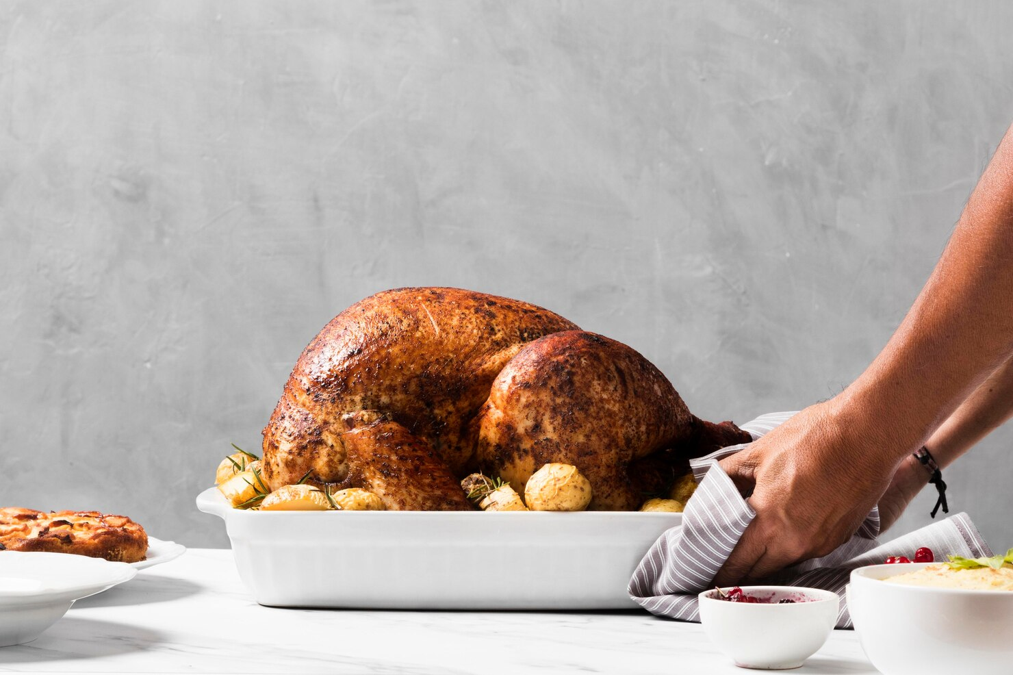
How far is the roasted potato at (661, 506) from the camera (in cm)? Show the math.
Edge pixels: (641, 506), (683, 507)
True span ≈ 3.1 cm
Span in the image = √((683 - 641)² + (507 - 506)²) = 42 px
Focal length ≈ 2430 px
Distance from the camera = focal length · true span / span in the image = 2430 · 3.1 / 42 = 179.4 cm
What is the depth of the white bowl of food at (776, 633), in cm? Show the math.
Edge pixels: (699, 615), (838, 615)
True span ≈ 8.9 cm
Span in the image = 838 - 699 = 139 px
Distance from the camera = focal length · true span / span in the image = 2430 · 8.9 / 139 = 155.6 cm
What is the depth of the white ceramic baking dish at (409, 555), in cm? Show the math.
Edge pixels: (195, 497), (678, 524)
True span ≈ 34.2 cm
Span in the image = √((678 - 195)² + (524 - 497)²) = 484 px
Distance from the camera = focal length · true span / span in the image = 2430 · 34.2 / 484 = 171.7 cm
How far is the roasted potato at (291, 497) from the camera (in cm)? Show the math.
Edge pixels: (260, 505), (332, 505)
True span ≈ 5.1 cm
Span in the image = 332 - 260 = 72 px
Distance from the camera = focal length · true span / span in the image = 2430 · 5.1 / 72 = 172.1 cm
